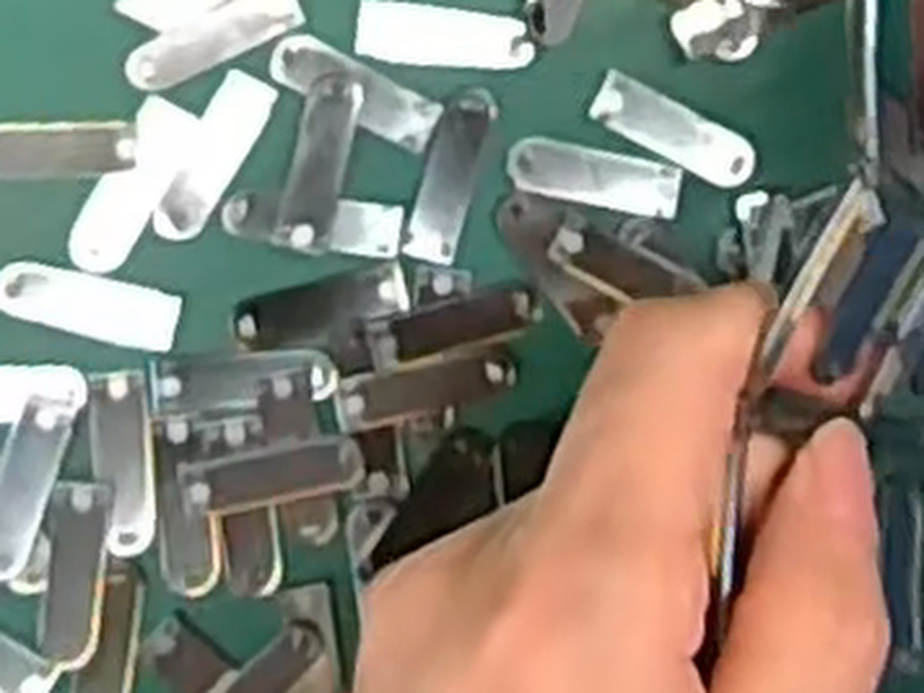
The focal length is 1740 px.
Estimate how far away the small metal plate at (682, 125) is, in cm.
27.8
